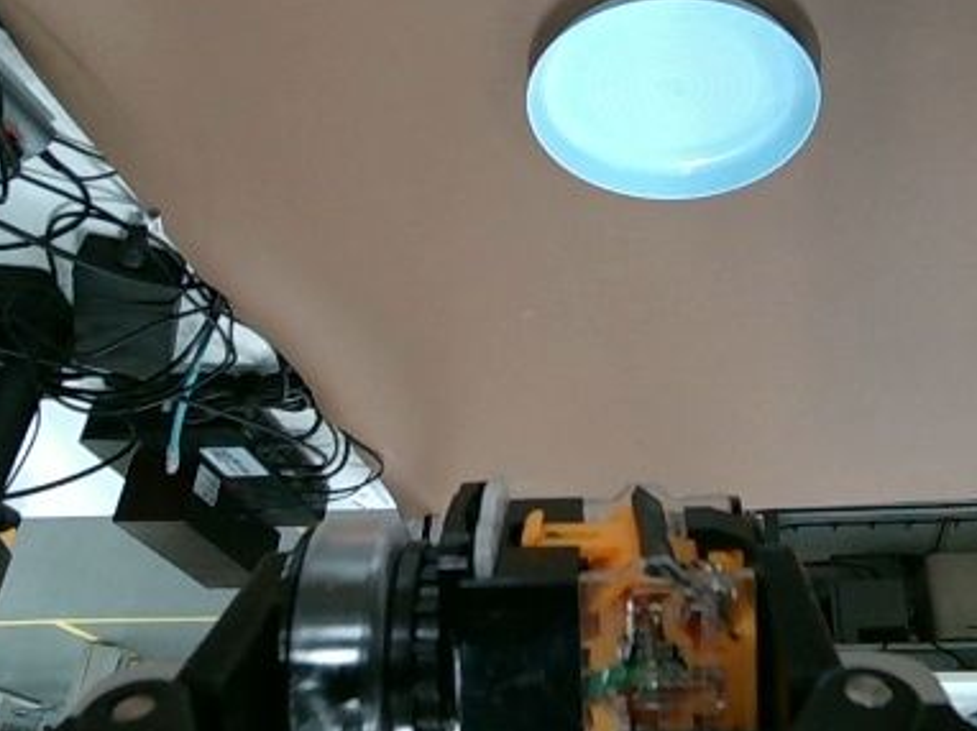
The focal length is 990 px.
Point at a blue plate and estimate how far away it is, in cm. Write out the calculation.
Position in the image: (673, 93)
Edge pixels: (528, 94), (822, 94)
Apparent size = 822 − 528 = 294 px
Physical size ≈ 18.8 cm
Distance = focal length × physical size / apparent size = 990 × 18.8 / 294 = 63.3 cm
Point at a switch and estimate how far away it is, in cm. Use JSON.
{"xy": [579, 655], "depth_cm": 13.0}
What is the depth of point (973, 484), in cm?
116.9
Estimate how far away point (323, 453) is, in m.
1.112
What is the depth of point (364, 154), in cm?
71.5
